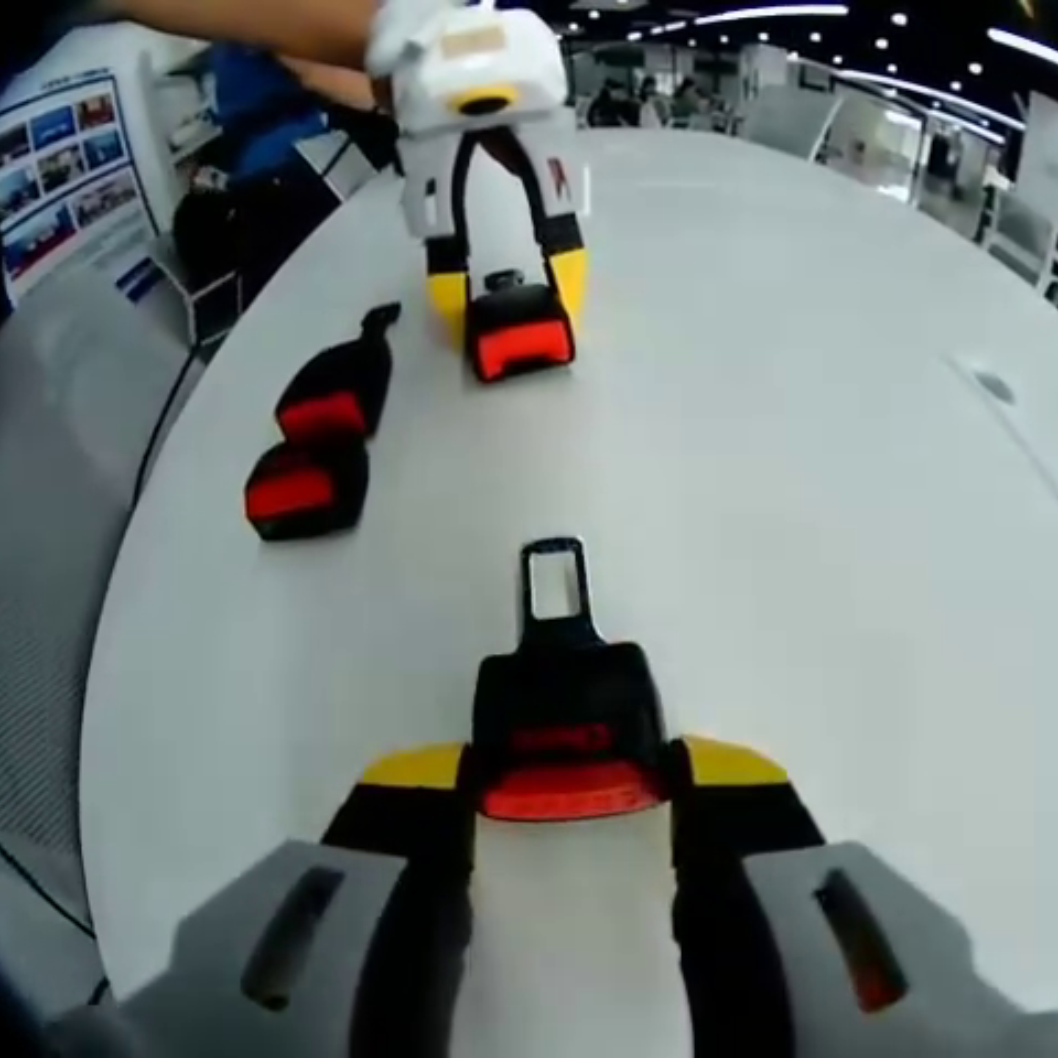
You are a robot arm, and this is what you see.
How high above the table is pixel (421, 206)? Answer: 8.9 centimetres
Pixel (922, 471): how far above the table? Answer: 0.0 centimetres
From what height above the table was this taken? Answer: 14.0 centimetres
